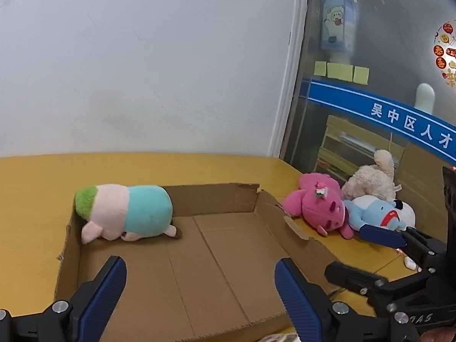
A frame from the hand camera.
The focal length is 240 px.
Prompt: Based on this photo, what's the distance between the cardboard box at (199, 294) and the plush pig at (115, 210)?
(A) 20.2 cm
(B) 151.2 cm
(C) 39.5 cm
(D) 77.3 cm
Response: (A)

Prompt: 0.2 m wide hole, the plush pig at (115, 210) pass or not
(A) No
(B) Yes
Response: (B)

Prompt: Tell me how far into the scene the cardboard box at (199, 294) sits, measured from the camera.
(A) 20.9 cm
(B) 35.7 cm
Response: (B)

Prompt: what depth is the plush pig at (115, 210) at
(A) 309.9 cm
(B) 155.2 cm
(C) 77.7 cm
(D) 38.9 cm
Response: (D)

